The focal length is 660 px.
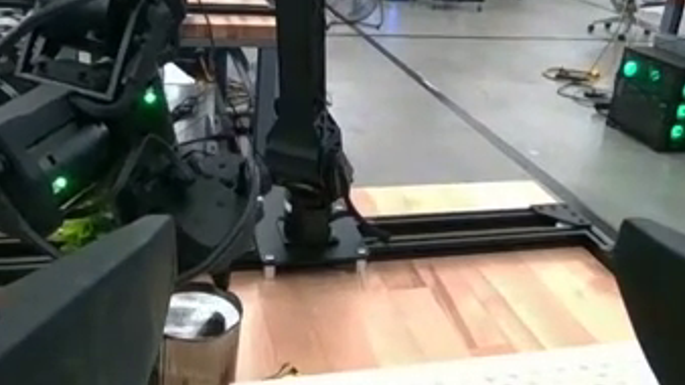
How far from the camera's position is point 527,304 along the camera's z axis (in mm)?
745

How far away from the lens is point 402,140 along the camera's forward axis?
132.56 inches

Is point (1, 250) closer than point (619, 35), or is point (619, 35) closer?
point (1, 250)

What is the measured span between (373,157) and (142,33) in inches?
108.97

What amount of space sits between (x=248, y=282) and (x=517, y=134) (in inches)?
122.64

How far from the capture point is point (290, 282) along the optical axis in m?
0.743

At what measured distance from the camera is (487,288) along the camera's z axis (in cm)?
76.8

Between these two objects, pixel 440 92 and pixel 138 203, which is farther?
pixel 440 92

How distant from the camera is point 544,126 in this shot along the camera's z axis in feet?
12.353

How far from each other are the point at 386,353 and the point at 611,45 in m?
5.169

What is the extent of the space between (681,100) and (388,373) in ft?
11.834

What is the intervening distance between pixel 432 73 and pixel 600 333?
13.079 ft

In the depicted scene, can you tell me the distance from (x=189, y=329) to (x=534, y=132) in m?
3.378

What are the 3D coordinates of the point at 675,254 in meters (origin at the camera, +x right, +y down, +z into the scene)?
(0.046, 0.009, 0.092)

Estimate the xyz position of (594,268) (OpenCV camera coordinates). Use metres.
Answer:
(0.311, 0.093, 0.822)

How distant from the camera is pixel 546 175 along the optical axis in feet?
10.371

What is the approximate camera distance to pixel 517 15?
5699 mm

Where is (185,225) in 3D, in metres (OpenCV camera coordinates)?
(-0.106, 0.022, 0.445)

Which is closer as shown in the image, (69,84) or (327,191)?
(69,84)

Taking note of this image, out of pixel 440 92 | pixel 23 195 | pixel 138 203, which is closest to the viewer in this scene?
pixel 23 195

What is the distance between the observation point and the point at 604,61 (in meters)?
4.813

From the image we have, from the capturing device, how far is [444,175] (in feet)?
9.952

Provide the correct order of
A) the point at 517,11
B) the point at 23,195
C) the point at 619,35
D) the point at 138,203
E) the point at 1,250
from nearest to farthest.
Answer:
the point at 23,195 < the point at 138,203 < the point at 1,250 < the point at 619,35 < the point at 517,11
